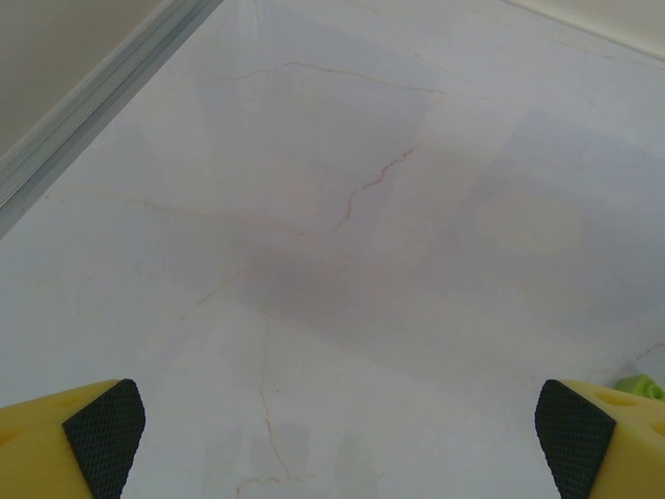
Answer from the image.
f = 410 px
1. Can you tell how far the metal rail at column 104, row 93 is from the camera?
The depth is 0.306 meters.
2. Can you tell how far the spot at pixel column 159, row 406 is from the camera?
The depth is 0.214 meters.
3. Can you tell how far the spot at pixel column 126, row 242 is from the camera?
The depth is 0.252 meters.
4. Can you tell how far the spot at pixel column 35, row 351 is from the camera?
The depth is 0.219 meters.
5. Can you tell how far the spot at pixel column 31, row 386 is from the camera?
The depth is 0.212 meters.
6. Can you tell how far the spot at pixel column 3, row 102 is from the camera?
The depth is 0.287 meters.
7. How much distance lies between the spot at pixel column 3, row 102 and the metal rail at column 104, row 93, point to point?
Close to 0.065 meters.
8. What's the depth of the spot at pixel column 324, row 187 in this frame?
Close to 0.285 meters.
